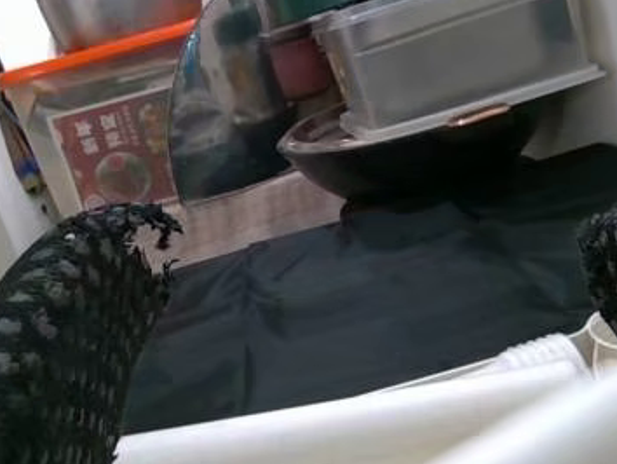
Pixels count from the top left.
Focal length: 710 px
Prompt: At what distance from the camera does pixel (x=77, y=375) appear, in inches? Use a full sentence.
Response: The camera sees pixel (x=77, y=375) at a depth of 2.9 in.

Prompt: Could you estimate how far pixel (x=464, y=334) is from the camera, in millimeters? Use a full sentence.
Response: Pixel (x=464, y=334) sits 499 mm from the camera.

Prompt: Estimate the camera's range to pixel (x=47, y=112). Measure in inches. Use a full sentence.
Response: The depth of pixel (x=47, y=112) is 44.7 in.

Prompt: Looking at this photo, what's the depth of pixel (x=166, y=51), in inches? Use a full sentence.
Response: Relative to the camera, pixel (x=166, y=51) sits at a depth of 43.2 in.

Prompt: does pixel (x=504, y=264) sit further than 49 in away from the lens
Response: nope

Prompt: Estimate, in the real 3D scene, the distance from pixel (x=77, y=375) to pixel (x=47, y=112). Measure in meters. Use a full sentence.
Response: The 3D distance between pixel (x=77, y=375) and pixel (x=47, y=112) comes to 1.155 m.

